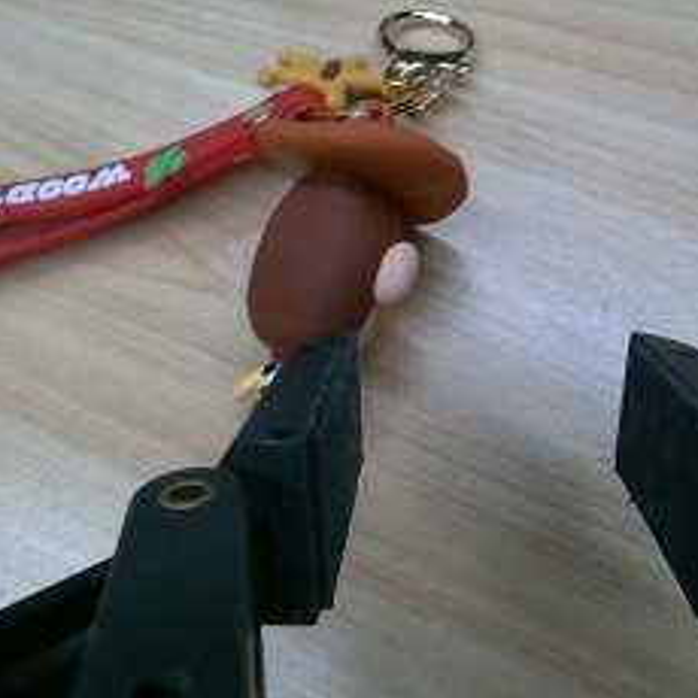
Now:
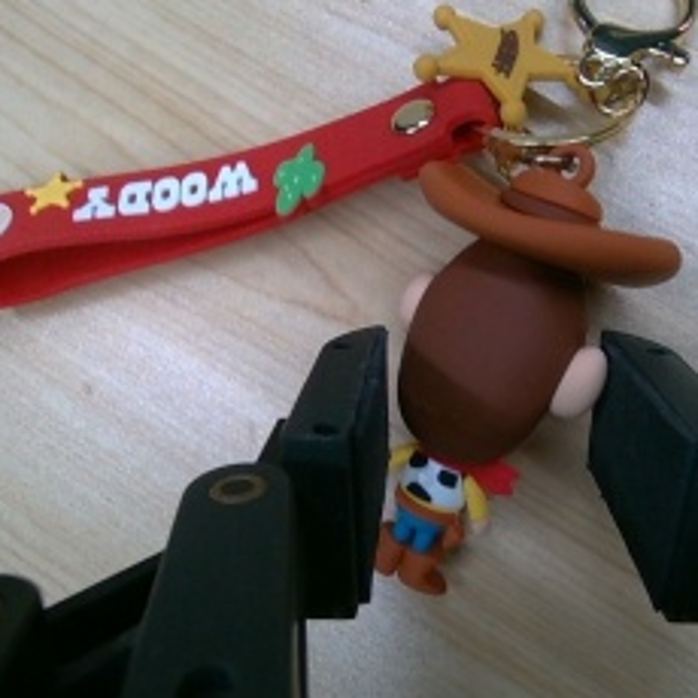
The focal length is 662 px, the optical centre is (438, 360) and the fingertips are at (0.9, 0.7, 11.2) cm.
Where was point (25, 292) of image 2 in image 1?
out of view
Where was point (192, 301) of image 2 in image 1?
[71, 288]
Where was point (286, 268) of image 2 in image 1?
[158, 253]
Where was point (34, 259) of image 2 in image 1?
out of view
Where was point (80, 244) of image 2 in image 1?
out of view
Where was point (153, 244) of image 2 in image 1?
[35, 229]
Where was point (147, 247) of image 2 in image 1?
[29, 233]
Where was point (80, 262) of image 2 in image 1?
out of view
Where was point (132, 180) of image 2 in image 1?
[21, 184]
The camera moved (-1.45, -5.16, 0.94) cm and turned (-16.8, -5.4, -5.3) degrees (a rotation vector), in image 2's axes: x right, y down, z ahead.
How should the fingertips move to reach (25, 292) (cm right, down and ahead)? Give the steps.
Same point in image 1: out of view, so can't triangulate
Depth by eye ≈ 12.4 cm
Right of the camera = (x − centre x) × depth / focal length = (25 − 438) × 12.4 / 662 = -7.7 cm
Down from the camera = (y − centre y) × depth / focal length = (292 − 360) × 12.4 / 662 = -1.3 cm
Offset = (right, down, depth) − fingertips = (-7.7, -1.3, 12.4) − (0.9, 0.7, 11.2) = (-8.6, -2.0, 1.2) cm
Between the fingers? no
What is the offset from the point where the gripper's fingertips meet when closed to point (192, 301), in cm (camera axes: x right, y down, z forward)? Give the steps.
Same point in image 1: (71, 288)
Lens distortion: small
With the camera's turn undone = (71, 288) rotated by (16.8, 5.4, 5.3) degrees = (140, 54)
Disparity in y = 54 − 301 = -247 px
Pixels from centre = 54 − 360 = -306 px
Depth = (focal length × move down − pixels from centre × move ahead) / disparity = (662 × (-5.16) − (-306) × 0.94) / (-247) = (-3415.92 − (-287.64)) / (-247) = -3128.28 / (-247) = 12.7 cm
Right of the camera = (x − centre x) × depth / focal length = (192 − 438) × 12.7 / 662 = -4.7 cm
Down from the camera = (y − centre y) × depth / focal length = (301 − 360) × 12.7 / 662 = -1.1 cm
Offset = (right, down, depth) − fingertips = (-4.7, -1.1, 12.7) − (0.9, 0.7, 11.2) = (-5.6, -1.8, 1.5) cm
Between the fingers? no
